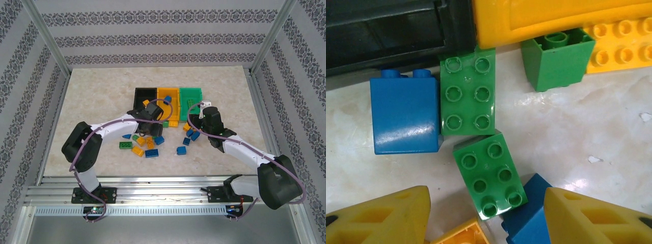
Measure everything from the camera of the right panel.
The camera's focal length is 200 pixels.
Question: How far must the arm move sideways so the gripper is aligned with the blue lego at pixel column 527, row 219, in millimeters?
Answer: right: 23

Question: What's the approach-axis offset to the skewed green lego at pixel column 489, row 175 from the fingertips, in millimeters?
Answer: 25

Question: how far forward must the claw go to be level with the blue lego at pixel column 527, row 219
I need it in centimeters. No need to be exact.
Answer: 1

